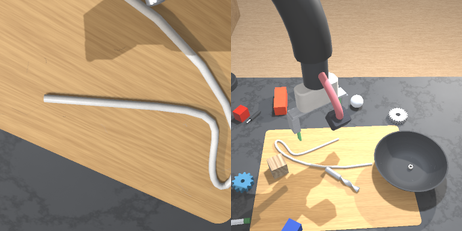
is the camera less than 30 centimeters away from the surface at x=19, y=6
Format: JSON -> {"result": true}
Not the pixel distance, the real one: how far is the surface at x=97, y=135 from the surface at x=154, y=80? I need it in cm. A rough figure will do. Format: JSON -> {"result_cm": 6}
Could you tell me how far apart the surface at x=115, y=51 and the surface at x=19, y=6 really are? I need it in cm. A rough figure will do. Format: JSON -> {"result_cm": 6}
